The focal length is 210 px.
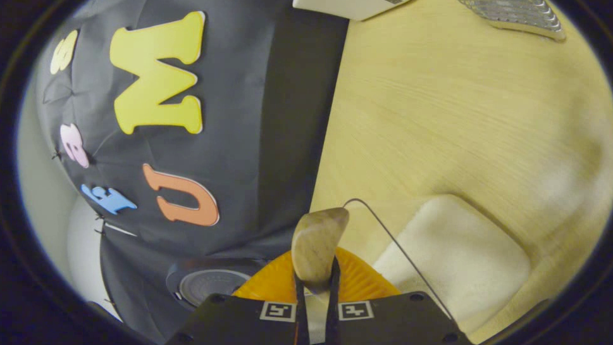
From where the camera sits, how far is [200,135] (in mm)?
536

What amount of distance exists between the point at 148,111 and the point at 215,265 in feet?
1.603

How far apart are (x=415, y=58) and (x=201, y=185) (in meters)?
0.719

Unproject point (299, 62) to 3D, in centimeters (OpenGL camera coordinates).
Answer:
(-1.8, 30.4, -44.8)

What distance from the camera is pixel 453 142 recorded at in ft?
0.656

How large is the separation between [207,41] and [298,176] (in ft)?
1.826

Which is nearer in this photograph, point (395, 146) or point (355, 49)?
point (395, 146)

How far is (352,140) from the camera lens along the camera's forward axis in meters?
0.442

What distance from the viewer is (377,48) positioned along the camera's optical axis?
1.070 feet

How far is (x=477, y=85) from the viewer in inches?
6.00

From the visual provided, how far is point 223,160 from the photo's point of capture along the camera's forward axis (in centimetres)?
60.7

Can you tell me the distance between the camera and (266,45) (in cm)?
39.1

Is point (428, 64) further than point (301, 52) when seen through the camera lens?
No

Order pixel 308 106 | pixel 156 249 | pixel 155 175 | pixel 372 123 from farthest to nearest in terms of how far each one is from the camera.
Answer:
pixel 156 249 → pixel 155 175 → pixel 308 106 → pixel 372 123

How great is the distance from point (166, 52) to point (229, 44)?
16.6cm

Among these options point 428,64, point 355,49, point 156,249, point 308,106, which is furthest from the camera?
point 156,249

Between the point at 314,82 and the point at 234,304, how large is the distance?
21.50 inches

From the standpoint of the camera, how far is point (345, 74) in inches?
18.19

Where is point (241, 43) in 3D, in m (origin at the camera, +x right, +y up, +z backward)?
(-0.149, 0.333, -0.375)

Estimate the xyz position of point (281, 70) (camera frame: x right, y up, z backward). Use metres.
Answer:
(-0.062, 0.280, -0.450)

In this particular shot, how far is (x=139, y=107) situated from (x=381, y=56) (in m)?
0.623

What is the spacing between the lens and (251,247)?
964 millimetres
